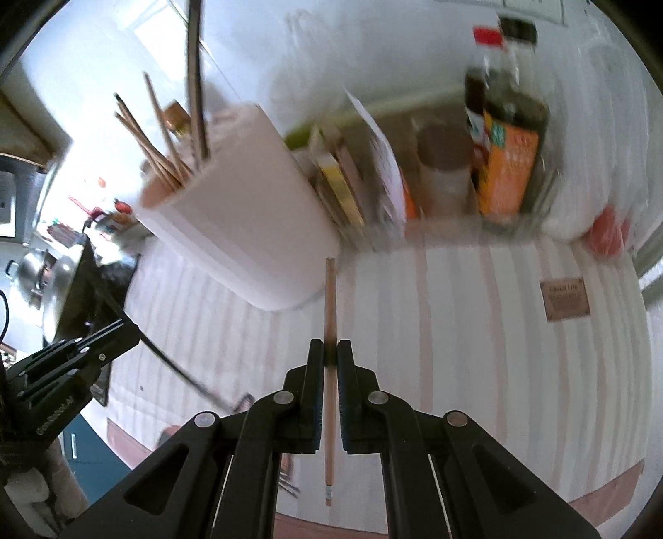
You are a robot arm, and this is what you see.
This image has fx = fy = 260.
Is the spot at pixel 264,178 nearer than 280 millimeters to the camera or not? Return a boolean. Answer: True
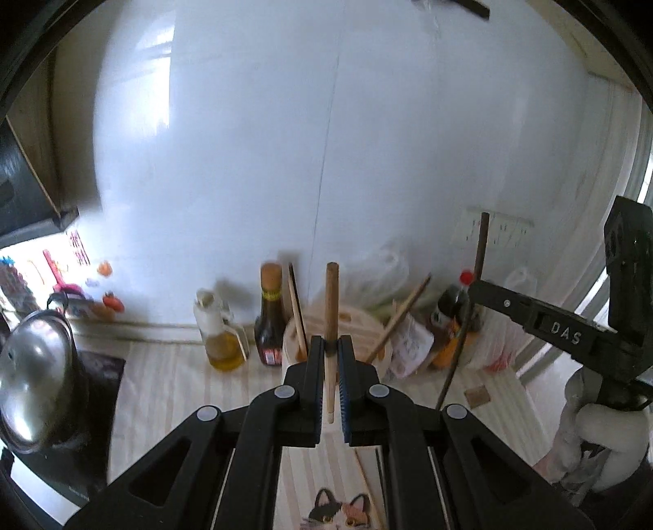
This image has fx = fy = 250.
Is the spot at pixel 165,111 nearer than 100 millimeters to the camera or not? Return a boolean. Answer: False
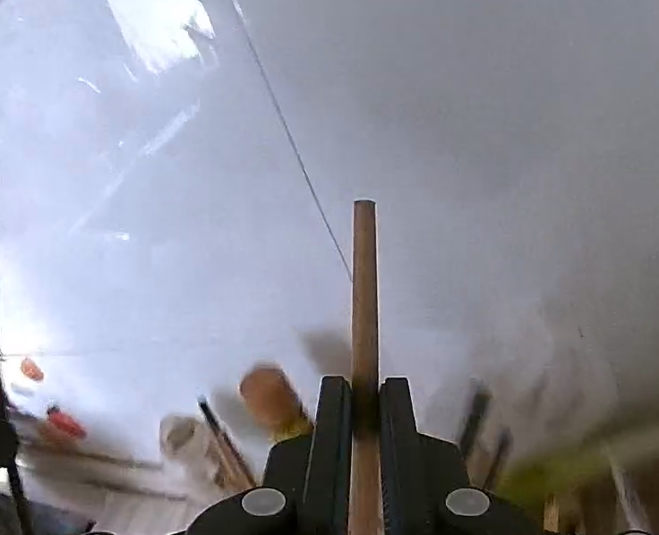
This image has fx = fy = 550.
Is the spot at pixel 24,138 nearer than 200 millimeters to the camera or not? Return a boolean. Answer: False
